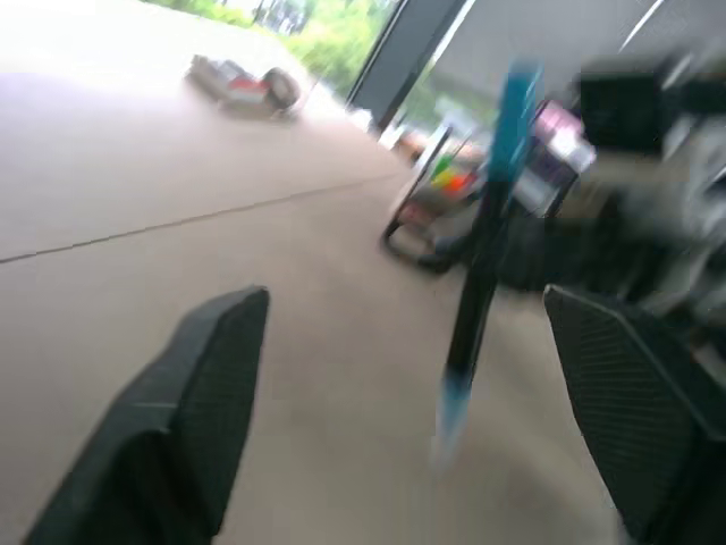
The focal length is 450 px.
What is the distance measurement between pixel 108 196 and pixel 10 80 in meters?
0.152

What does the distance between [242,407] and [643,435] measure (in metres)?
0.065

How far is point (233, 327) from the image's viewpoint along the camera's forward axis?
0.257 feet

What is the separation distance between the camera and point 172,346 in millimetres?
71

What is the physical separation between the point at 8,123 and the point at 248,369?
0.345 metres

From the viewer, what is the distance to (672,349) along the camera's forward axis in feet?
0.223

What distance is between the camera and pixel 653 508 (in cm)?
6.4

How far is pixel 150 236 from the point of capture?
0.298 metres

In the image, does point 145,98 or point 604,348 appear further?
point 145,98

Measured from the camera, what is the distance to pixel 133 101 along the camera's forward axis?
0.420 metres

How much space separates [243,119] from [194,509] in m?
0.503

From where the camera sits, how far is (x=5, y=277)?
0.736ft

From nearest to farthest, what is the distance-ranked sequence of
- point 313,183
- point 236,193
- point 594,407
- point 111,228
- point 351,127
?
1. point 594,407
2. point 111,228
3. point 236,193
4. point 313,183
5. point 351,127

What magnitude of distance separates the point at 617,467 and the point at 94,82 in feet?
1.619

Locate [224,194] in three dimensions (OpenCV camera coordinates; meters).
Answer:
(-0.117, -0.068, 0.376)

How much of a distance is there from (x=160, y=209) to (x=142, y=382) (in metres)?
0.290

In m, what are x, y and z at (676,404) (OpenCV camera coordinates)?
(0.043, 0.018, 0.061)

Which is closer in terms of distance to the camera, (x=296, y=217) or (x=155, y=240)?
(x=155, y=240)

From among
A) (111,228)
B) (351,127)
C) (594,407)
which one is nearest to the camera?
(594,407)

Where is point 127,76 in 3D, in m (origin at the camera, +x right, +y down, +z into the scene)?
(-0.239, -0.202, 0.449)

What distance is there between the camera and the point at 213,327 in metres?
0.075

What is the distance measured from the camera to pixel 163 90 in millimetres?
465

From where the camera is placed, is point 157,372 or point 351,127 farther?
point 351,127
